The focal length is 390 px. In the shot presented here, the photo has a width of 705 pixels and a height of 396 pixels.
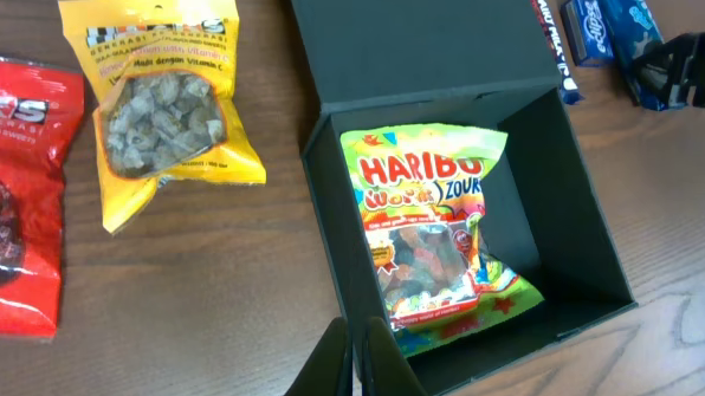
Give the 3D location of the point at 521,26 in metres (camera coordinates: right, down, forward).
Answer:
(0.133, -0.135, 0.301)

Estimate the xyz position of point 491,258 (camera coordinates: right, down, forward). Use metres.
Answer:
(0.109, 0.047, 0.299)

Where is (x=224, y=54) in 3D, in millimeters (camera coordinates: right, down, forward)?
(-90, -101, 270)

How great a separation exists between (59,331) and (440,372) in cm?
24.0

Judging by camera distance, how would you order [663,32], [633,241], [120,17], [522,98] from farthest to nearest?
[663,32], [633,241], [522,98], [120,17]

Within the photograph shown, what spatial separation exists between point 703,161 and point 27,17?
690 millimetres

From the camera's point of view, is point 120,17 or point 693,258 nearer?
point 120,17

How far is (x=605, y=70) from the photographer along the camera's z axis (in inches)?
17.44

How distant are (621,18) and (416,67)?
13.12 inches

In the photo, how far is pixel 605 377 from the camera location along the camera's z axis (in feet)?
1.15

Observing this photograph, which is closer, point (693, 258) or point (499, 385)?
point (499, 385)

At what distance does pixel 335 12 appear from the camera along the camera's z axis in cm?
25.3

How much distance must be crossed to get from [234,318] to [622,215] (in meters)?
0.40

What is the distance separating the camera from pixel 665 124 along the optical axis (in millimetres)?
455

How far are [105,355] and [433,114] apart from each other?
0.28 m

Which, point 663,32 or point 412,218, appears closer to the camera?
point 412,218

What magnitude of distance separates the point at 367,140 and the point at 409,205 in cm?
6.0

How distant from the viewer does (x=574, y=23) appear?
0.42 metres

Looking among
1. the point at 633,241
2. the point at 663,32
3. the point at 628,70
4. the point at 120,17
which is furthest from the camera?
the point at 663,32

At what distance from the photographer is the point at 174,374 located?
0.821 ft

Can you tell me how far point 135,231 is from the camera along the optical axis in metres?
0.26

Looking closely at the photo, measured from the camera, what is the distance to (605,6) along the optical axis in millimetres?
440

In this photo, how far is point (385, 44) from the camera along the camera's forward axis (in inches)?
10.19
